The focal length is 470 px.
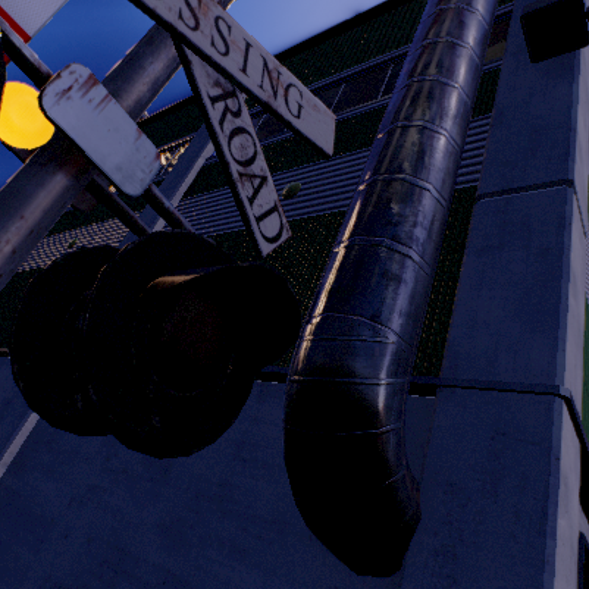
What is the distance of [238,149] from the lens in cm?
201

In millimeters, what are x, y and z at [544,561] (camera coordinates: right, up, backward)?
(1651, -1776, -3300)

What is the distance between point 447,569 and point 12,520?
6361 millimetres

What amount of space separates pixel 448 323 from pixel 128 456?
4521 mm

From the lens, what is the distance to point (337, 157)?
8427 mm

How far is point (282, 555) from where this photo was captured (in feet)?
14.5

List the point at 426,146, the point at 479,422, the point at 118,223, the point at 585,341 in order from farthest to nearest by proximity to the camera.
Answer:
the point at 118,223 > the point at 585,341 > the point at 426,146 > the point at 479,422

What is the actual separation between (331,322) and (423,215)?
143 cm

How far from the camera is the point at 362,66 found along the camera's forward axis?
1030cm

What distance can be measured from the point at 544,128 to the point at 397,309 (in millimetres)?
3666

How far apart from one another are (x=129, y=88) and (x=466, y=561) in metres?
3.72

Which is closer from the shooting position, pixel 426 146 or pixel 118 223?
pixel 426 146

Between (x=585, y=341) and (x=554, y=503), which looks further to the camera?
(x=585, y=341)

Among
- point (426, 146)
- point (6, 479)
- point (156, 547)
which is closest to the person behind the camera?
point (426, 146)

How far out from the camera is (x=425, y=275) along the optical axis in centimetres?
419

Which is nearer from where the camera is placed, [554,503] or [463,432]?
[554,503]

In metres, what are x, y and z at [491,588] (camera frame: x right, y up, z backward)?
(1.33, -1.99, -3.35)

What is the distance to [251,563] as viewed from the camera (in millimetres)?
4522

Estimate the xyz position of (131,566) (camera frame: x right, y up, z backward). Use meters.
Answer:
(-1.83, -3.04, -5.20)

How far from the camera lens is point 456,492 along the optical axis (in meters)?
3.83

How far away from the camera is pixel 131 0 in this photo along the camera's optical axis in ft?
5.21

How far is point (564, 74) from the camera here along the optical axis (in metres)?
6.31

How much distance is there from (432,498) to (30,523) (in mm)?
5791
